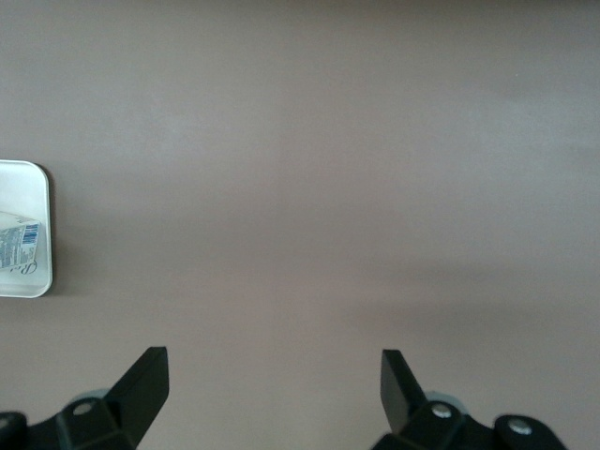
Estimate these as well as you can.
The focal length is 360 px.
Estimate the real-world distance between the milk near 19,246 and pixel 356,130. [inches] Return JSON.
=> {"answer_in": 21}
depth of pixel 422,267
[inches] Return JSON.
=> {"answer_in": 23}
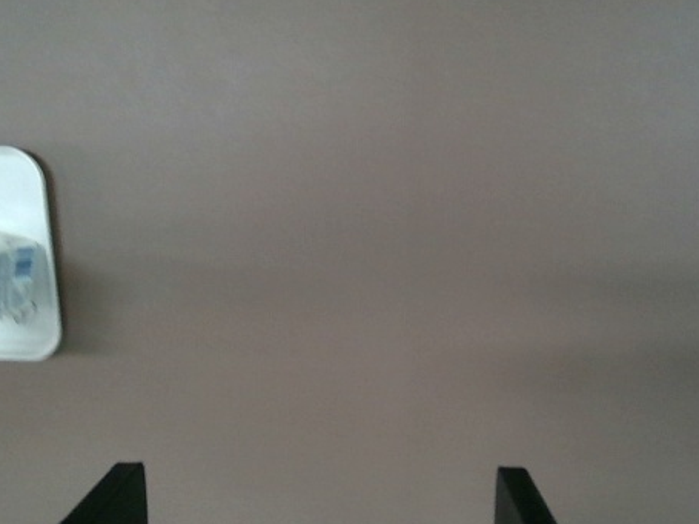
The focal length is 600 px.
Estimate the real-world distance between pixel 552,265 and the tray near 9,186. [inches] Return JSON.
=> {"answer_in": 21}
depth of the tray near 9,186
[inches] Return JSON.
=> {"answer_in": 24}
